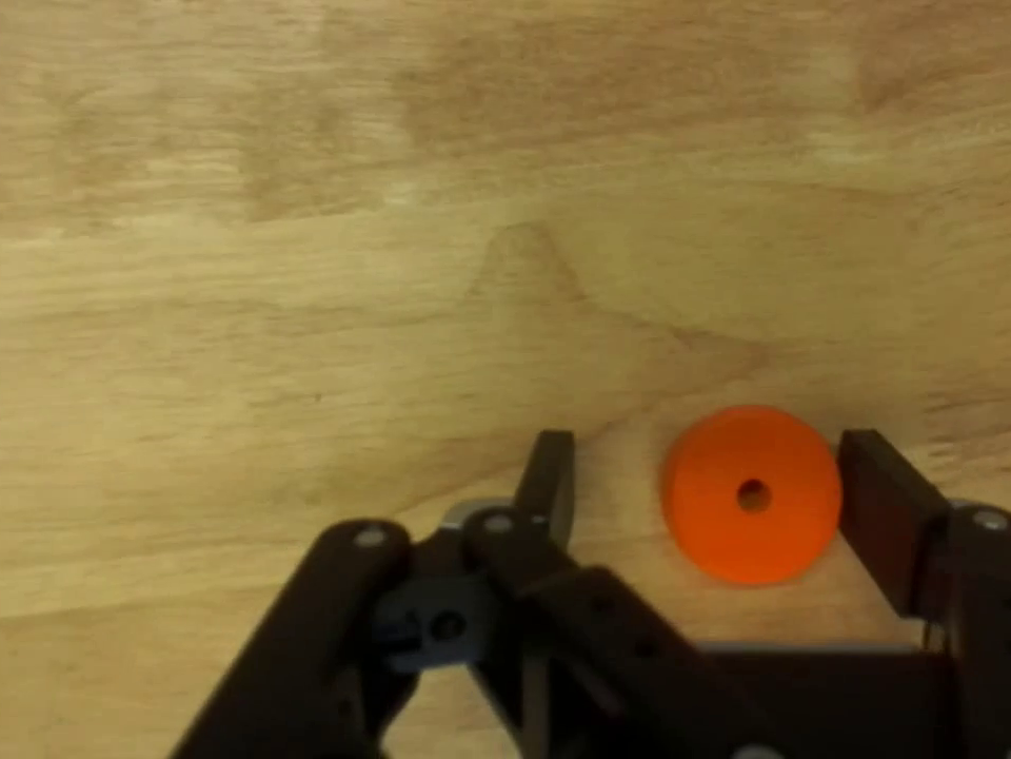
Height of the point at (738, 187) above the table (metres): 0.000
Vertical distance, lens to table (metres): 0.168
